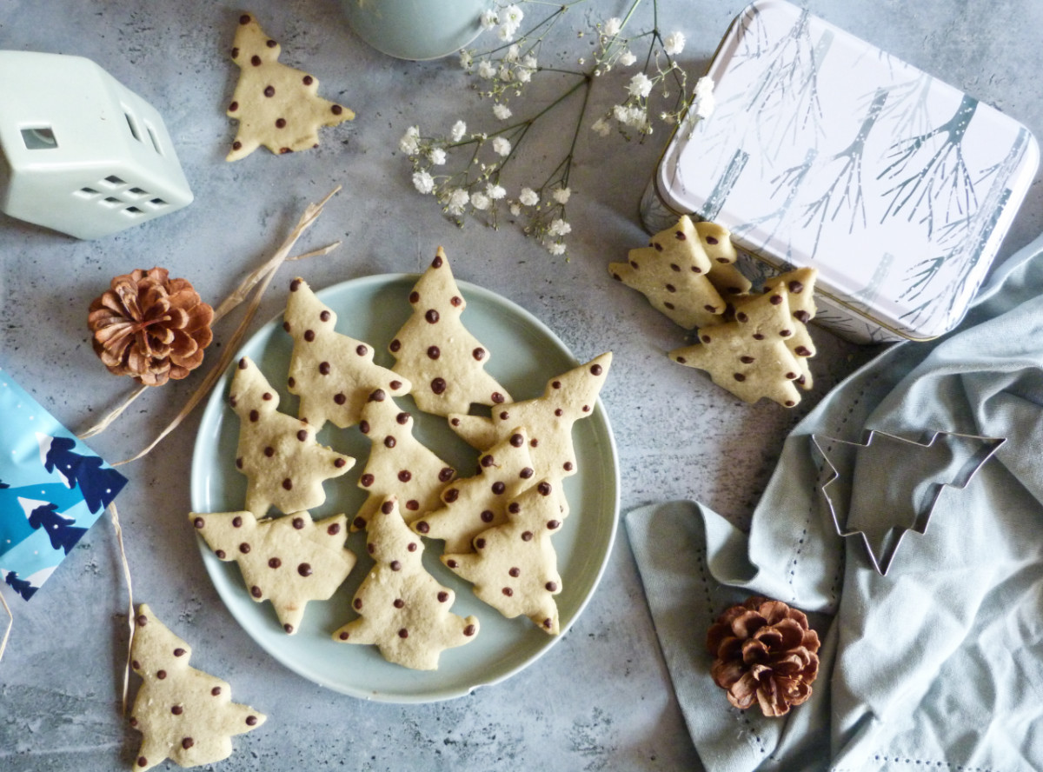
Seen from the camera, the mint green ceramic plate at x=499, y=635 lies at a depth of 50 centimetres.
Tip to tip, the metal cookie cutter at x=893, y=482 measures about 9 centimetres.
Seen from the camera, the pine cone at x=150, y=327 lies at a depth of 47 centimetres.
